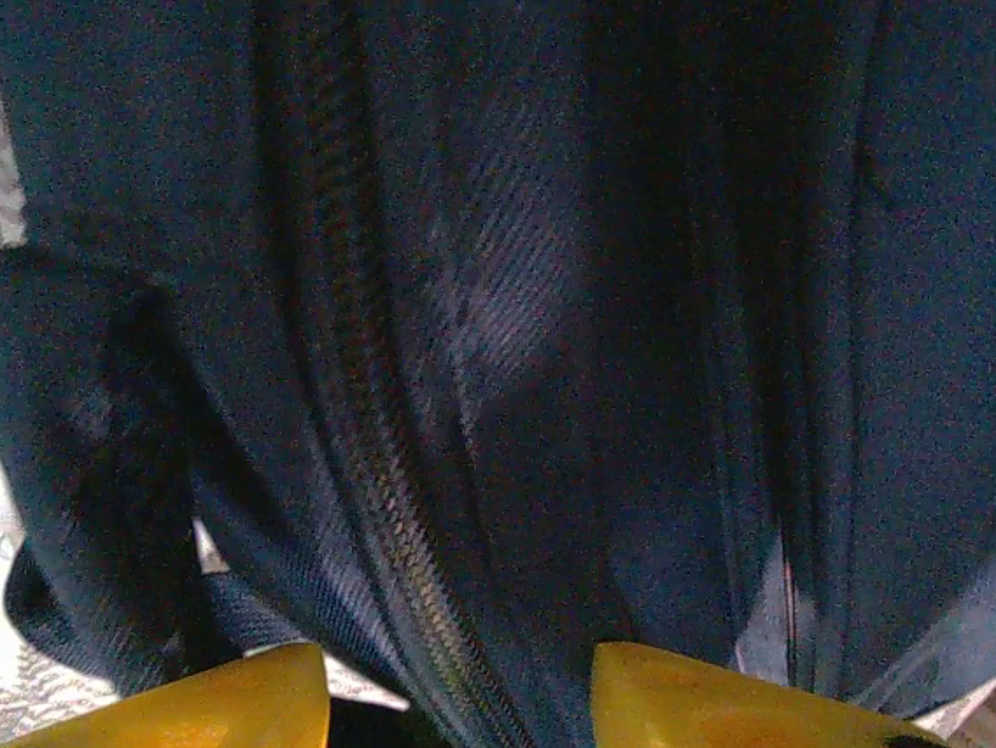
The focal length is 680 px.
<question>Estimate the camera's range to the zipper seen at (357,366).</question>
<answer>7.0 centimeters</answer>
<question>Estimate the camera's range to the bag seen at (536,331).</question>
<answer>7.5 centimeters</answer>
<question>How far must I translate sideways so my jaws align with the bag?</question>
<answer>right: 0.8 centimeters</answer>
<question>The zipper seen at (357,366) sideways from the fingers: how far?</question>
<answer>left: 1.1 centimeters</answer>
<question>Gripper vs the bag in the camera picture: move up or move down to point straight at it?</question>
<answer>up</answer>
